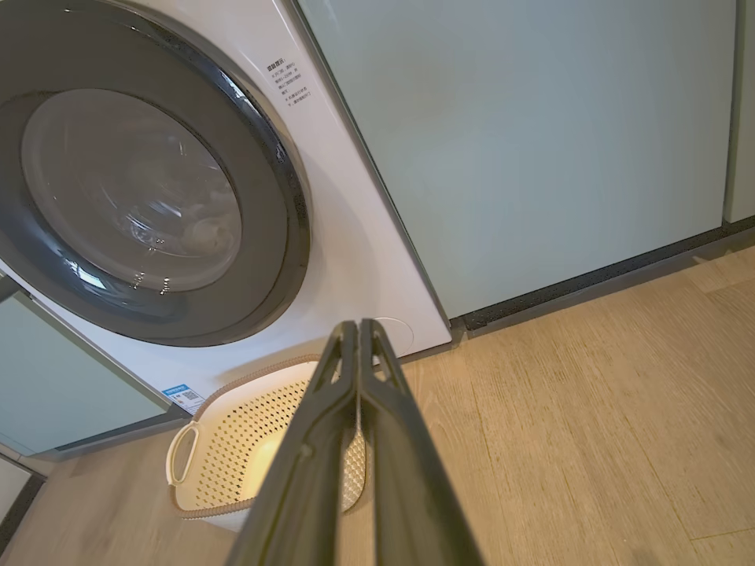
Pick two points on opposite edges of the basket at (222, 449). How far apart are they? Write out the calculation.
True size ~ 24.6 cm
Opposite edges: (190, 519), (259, 371)
Size in the image = sqrt((259 - 190)**2 + (519 - 371)**2) = 163 px
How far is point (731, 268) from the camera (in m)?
0.592
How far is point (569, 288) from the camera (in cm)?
63.2
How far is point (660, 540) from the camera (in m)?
0.400
